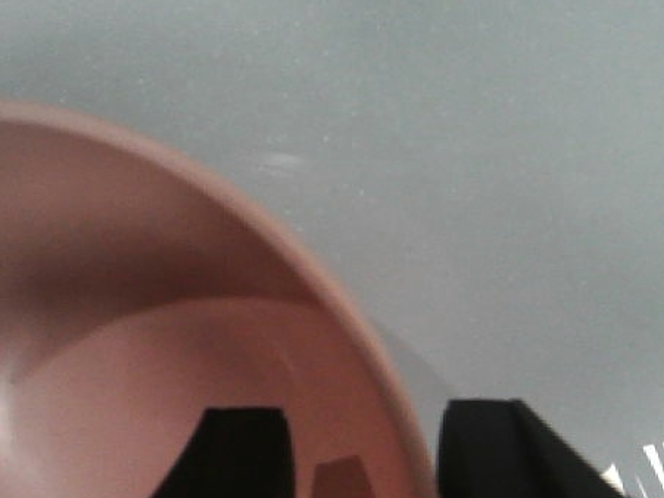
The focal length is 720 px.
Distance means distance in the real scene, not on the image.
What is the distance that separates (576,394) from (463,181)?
0.051m

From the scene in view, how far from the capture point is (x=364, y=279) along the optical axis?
6.33 inches

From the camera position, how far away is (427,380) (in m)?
0.159

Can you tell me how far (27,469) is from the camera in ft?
0.518

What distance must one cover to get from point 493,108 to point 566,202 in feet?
0.081

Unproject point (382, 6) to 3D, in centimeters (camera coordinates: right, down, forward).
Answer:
(1.1, -5.1, 15.5)

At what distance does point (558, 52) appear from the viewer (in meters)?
0.149

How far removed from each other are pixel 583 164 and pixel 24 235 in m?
0.111

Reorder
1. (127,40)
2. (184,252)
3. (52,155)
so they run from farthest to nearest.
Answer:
(127,40) > (184,252) > (52,155)

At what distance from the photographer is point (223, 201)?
0.503 feet

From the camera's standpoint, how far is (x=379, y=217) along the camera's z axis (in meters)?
0.159

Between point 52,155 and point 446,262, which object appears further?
point 446,262

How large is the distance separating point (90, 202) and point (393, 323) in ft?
0.223

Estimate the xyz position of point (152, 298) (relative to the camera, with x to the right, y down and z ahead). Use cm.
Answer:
(-3.8, 1.0, 15.5)

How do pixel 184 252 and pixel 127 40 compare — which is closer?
pixel 184 252

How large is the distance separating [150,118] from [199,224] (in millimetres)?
38

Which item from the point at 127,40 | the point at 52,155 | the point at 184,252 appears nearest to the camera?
the point at 52,155

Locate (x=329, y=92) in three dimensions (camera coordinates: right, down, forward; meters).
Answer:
(-0.001, -0.034, 0.158)

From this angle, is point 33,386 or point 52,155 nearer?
point 52,155

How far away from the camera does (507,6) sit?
0.494 ft

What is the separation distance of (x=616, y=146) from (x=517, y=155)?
2.0cm

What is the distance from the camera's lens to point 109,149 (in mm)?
132

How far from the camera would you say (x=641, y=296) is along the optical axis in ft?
0.488
